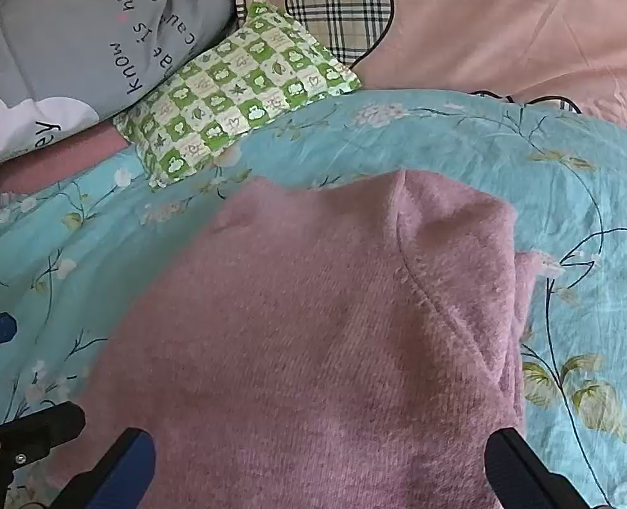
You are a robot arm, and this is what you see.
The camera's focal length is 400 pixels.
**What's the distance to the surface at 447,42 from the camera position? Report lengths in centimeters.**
48.1 cm.

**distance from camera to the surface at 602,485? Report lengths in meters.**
0.133 m.

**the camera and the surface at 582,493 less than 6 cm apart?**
No.

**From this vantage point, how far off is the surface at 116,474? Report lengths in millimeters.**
74 mm.

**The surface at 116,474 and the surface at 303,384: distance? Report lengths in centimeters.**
8.6 cm.

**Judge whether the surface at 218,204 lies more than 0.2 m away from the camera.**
Yes.

